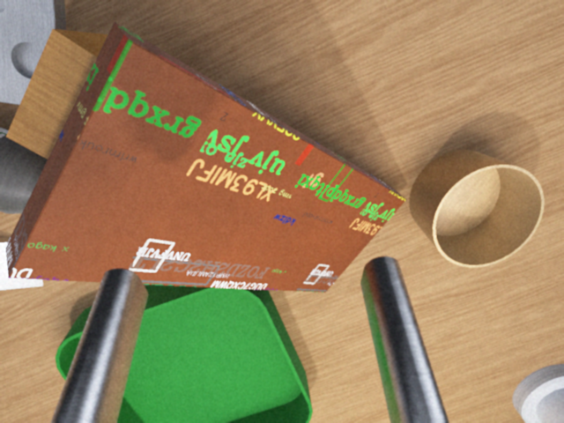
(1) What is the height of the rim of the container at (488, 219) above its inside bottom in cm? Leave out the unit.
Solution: 4.9
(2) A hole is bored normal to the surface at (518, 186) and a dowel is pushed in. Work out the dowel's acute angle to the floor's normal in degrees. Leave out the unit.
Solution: 88
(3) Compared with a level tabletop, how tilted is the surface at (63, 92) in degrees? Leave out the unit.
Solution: 0
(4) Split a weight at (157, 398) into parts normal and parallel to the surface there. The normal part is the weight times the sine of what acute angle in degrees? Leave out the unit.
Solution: 90
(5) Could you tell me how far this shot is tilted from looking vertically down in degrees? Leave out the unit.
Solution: 24
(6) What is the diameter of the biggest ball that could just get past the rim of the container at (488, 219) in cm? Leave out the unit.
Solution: 8.5
